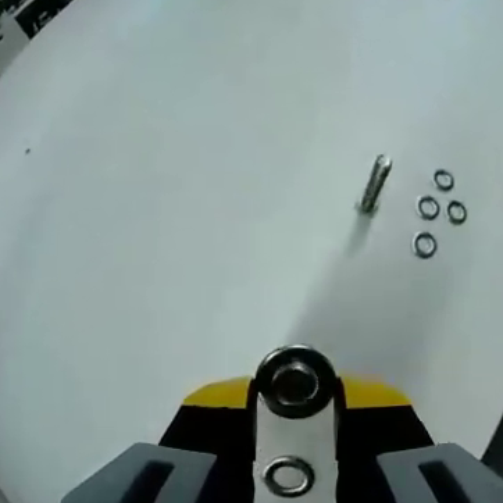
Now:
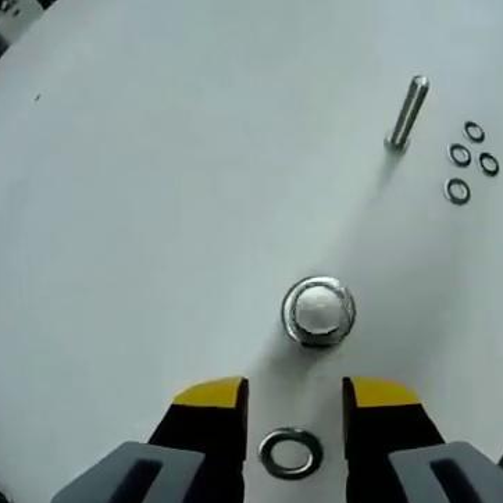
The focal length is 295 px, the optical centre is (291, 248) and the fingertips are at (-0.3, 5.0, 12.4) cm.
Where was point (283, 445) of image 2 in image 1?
[283, 471]
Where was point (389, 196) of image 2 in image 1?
[360, 258]
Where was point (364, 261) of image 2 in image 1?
[340, 314]
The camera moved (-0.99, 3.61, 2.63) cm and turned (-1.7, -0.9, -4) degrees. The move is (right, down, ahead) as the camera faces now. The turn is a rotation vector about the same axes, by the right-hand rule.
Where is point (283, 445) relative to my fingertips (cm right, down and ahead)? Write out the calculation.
In image 1: (283, 471)
Lens distortion: too large to triangulate
Depth ≈ 14.2 cm
Right of the camera ≈ -0.5 cm
Down from the camera ≈ 11.3 cm
Offset = (right, down, depth) − fingertips = (-0.5, 11.3, 14.2) − (-0.3, 5.0, 12.4) = (-0.2, 6.3, 1.8) cm
Between the fingers? no
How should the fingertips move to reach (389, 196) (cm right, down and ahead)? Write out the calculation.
In image 1: (360, 258)
Lens distortion: small
Corrected for the turn = (360, 258) rotated by (1.7, 0.9, 4) degrees = (364, 254)
Disparity in y = 254 − 196 = 58 px
Pixels from centre = 254 − 248 = 6 px
Depth = (focal length × move down − pixels from centre × move ahead) / disparity = (295 × 3.61 − 6 × 2.63) / 58 = (1064.95 − 15.78) / 58 = 1049.17 / 58 = 18.1 cm
Right of the camera ≈ 6.4 cm
Down from the camera ≈ -3.3 cm
Offset = (right, down, depth) − fingertips = (6.4, -3.3, 18.1) − (-0.3, 5.0, 12.4) = (6.7, -8.3, 5.7) cm
Between the fingers? no
